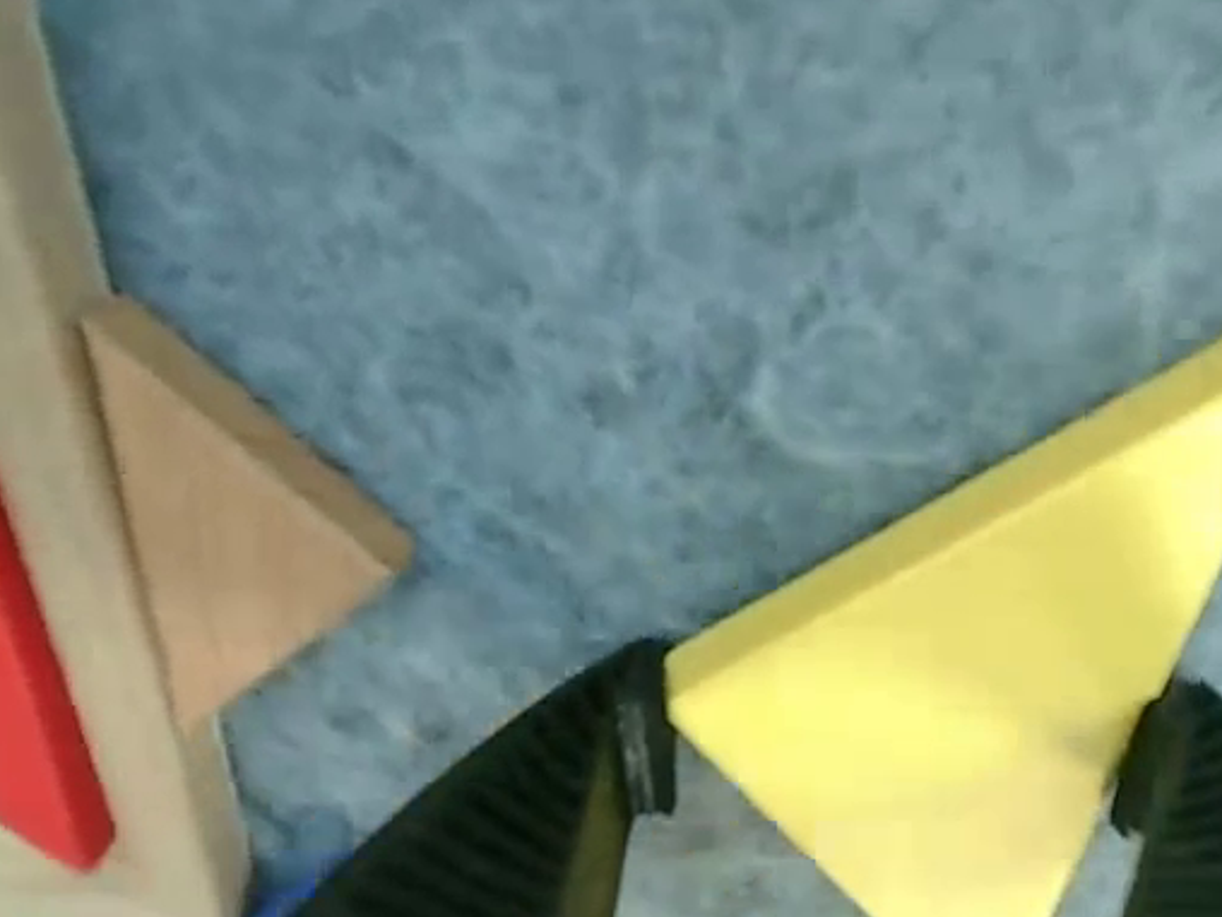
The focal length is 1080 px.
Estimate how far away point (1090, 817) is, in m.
0.12
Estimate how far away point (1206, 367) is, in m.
0.09
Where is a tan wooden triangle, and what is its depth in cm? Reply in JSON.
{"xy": [260, 545], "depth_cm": 10.3}
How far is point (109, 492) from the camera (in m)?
0.10
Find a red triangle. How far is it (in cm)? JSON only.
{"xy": [34, 785], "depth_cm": 11.8}
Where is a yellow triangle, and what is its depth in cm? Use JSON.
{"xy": [927, 703], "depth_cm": 10.7}
